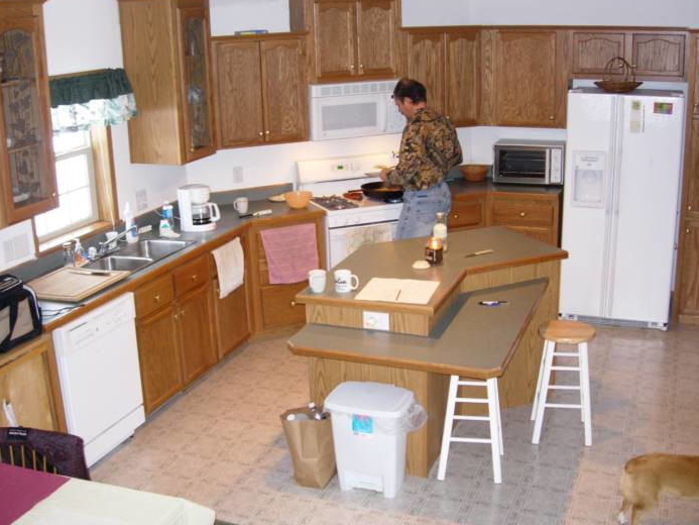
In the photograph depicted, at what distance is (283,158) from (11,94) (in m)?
2.86

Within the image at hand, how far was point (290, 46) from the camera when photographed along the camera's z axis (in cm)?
638

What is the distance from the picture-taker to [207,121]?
241 inches

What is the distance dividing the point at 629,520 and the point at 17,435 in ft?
8.91

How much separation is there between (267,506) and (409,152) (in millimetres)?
2639

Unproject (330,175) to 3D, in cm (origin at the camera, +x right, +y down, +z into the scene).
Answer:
(-15, -68, 700)

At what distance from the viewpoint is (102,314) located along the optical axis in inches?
183

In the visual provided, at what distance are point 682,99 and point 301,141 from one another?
2726 millimetres

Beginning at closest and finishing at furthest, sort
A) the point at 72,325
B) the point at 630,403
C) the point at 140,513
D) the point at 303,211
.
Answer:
the point at 140,513
the point at 72,325
the point at 630,403
the point at 303,211

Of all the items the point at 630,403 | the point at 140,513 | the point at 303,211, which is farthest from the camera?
the point at 303,211

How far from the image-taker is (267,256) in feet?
20.6

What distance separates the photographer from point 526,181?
278 inches

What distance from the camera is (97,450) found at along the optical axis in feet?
15.6

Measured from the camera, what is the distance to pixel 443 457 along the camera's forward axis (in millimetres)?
4506

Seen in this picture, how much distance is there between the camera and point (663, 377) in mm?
5785

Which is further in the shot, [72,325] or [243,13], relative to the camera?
[243,13]

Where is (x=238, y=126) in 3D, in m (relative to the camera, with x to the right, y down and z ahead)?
(-0.79, -0.97, 6.38)

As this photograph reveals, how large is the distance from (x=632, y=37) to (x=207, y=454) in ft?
13.8

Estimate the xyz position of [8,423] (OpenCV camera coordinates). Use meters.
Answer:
(-1.57, 0.74, 4.11)

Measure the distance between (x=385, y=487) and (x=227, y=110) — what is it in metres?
3.09

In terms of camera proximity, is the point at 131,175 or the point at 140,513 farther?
the point at 131,175

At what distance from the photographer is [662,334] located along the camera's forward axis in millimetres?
6517

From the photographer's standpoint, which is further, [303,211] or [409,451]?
[303,211]
